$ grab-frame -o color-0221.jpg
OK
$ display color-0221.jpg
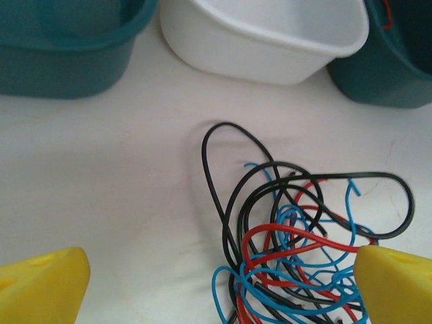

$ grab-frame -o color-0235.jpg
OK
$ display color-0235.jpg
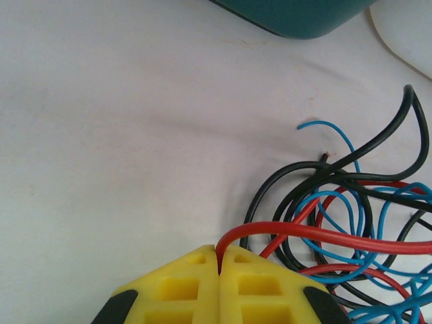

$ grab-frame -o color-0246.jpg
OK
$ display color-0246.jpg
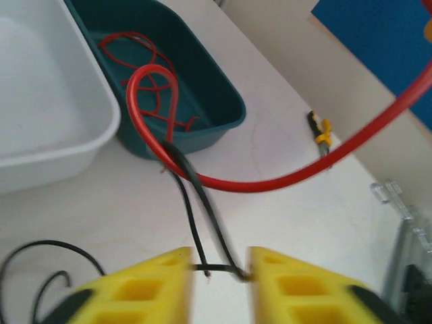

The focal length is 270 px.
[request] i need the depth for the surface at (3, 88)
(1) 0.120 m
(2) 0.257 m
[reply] 2
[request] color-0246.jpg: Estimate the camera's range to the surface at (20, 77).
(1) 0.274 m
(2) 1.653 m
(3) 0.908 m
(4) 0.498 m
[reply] 1
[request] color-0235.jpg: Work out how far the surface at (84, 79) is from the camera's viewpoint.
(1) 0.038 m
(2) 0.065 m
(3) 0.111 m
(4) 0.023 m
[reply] 3
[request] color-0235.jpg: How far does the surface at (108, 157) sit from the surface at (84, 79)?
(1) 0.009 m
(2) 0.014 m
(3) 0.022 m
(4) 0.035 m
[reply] 4
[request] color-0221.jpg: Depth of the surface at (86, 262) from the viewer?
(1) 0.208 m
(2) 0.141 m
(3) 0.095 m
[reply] 3
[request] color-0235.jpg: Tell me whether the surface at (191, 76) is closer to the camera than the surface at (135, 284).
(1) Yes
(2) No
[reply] 2
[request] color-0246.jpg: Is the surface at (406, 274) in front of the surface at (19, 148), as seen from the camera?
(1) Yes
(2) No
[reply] 2
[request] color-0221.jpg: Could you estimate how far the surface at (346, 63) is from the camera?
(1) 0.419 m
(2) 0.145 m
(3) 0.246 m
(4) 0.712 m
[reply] 3
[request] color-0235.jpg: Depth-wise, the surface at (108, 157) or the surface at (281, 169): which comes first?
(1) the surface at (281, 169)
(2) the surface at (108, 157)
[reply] 2
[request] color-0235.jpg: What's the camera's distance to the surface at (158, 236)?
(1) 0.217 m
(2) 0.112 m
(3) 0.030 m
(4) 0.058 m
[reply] 2
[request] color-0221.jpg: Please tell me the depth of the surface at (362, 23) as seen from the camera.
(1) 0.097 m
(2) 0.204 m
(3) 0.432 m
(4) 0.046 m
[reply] 2
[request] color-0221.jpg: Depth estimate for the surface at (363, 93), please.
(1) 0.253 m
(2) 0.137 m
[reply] 1
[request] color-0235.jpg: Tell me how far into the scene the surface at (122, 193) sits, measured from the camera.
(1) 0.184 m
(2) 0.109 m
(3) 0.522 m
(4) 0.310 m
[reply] 2
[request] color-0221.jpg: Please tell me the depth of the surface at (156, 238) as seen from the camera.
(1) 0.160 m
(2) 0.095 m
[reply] 1
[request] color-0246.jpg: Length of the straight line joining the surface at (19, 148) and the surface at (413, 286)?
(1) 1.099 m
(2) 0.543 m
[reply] 2
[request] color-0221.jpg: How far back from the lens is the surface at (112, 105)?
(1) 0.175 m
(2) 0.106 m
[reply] 1
